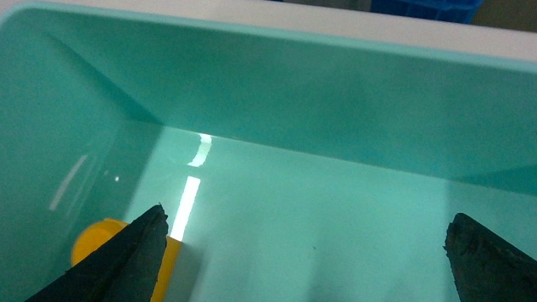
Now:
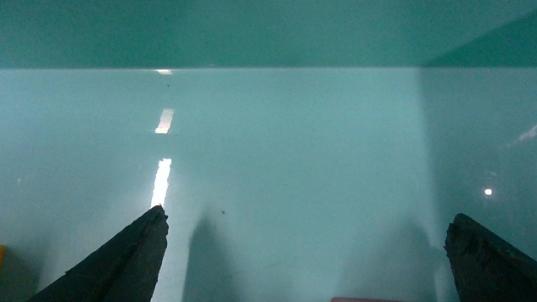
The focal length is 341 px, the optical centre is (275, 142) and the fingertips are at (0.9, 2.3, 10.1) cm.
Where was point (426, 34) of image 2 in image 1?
[460, 159]
